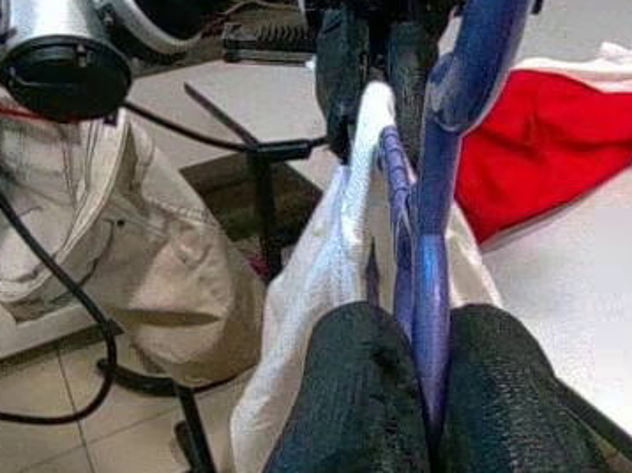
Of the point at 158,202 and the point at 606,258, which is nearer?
the point at 606,258

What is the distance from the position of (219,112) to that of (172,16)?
0.520 metres

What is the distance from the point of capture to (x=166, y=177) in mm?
843

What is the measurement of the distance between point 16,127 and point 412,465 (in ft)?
2.566

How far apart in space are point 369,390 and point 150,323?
866 mm

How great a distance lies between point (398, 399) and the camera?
0.068m

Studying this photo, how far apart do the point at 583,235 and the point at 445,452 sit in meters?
0.488

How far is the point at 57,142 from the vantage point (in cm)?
78.0

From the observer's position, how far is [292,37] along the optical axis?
0.895ft

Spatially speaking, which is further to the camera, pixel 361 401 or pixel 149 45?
pixel 149 45

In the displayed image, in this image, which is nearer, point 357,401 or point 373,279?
point 357,401

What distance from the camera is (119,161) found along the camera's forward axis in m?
0.783

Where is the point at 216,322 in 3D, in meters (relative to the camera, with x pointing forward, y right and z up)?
(0.917, -0.131, -0.112)

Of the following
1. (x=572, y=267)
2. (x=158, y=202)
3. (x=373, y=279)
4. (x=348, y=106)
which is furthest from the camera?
(x=158, y=202)

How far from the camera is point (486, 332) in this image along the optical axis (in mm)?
78

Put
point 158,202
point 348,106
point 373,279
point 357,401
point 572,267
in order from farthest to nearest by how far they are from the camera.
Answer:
point 158,202, point 572,267, point 348,106, point 373,279, point 357,401

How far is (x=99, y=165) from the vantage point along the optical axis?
78.5cm

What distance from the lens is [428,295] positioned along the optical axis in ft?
0.273

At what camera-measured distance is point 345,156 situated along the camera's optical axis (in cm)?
21.8

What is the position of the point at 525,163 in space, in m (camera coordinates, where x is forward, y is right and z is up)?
(0.577, 0.173, 0.061)

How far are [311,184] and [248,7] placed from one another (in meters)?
0.273

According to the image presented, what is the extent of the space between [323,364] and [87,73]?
0.329 m

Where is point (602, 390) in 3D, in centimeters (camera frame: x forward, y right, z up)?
(37.9, 16.1, -8.7)
